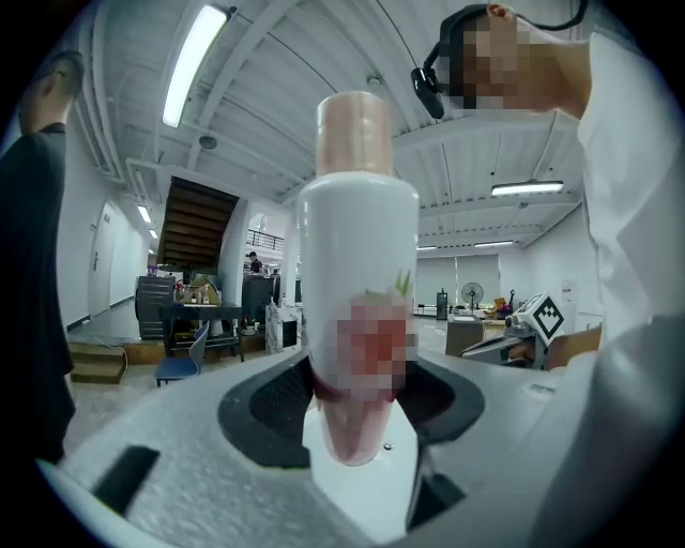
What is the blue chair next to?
The blue chair is next to a dark table.
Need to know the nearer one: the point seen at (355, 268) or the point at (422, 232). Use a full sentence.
Depth-wise, of the point seen at (355, 268) and the point at (422, 232), the nearer is the point seen at (355, 268).
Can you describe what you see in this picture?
A wide-angle view of a bright indoor workspace shows a white bottle with a pinkish-gold cap up close, a person in white wearing a headset on the right, a person in dark clothes on the left, and desks and a staircase in the background.
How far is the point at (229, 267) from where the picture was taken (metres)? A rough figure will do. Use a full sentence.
The depth of the point at (229, 267) is 2.7 m.
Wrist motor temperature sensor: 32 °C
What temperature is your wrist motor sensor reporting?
32 °C
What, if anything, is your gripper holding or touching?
A white bottle with a pinkish-gold cap is between the gripper's dark pads.
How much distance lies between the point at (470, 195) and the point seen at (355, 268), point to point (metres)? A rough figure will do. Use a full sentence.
The point at (470, 195) and the point seen at (355, 268) are 3.5 m apart.
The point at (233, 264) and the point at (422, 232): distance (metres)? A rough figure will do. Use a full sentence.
The actual distance between the point at (233, 264) and the point at (422, 232) is close to 4.9 m.
